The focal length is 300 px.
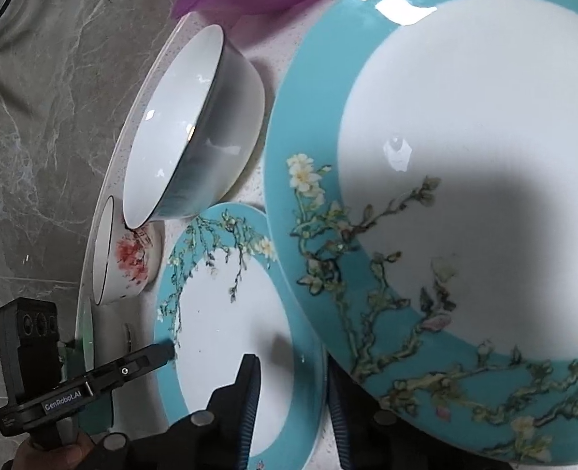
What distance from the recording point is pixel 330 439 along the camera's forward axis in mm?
106

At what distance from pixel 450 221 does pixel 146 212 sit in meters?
0.193

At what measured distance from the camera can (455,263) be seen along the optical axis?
0.084 m

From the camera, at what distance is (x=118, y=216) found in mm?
229

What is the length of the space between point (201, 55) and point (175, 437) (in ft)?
0.771

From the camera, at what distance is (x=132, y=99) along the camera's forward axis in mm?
290

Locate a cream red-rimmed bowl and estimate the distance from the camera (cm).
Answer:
[124,261], 22.6 cm

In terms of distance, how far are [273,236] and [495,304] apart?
8.0cm

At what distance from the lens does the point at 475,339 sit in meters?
0.071

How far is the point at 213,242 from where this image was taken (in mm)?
186

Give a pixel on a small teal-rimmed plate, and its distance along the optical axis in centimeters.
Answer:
(230, 339), 16.5 centimeters

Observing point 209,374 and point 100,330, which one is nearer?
point 209,374

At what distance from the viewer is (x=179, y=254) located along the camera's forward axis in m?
0.215

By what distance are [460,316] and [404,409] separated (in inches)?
1.39

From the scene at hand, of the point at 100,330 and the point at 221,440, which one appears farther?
the point at 100,330

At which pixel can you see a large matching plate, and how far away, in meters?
(505, 193), 0.077 meters

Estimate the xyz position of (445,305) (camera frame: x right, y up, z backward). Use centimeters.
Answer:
(5.0, -2.0, -8.2)

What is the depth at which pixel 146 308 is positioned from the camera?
0.944 ft

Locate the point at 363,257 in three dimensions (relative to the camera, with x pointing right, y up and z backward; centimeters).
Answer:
(2.6, -0.8, -10.2)

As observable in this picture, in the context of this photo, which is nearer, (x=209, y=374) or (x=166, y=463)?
(x=166, y=463)

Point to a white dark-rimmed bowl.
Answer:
(187, 121)
